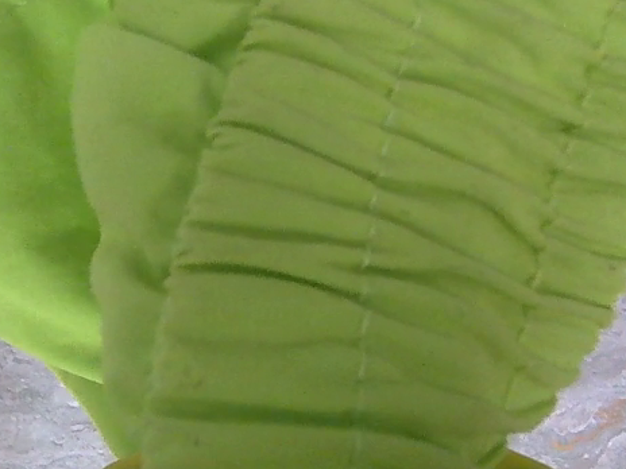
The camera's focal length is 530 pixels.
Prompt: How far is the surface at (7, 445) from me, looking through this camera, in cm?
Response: Maybe 23.9 cm.

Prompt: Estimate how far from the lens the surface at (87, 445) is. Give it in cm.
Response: Roughly 24.1 cm from the viewpoint.

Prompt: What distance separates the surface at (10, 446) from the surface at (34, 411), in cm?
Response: Somewhere around 2.0 cm.

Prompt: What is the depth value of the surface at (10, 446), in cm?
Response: Estimated at 23.9 cm.

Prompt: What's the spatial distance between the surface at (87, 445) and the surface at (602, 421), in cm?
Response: roughly 24.2 cm

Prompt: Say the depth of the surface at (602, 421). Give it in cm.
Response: It's 25.3 cm away.

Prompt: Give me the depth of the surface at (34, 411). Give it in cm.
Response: Looks like 23.7 cm.

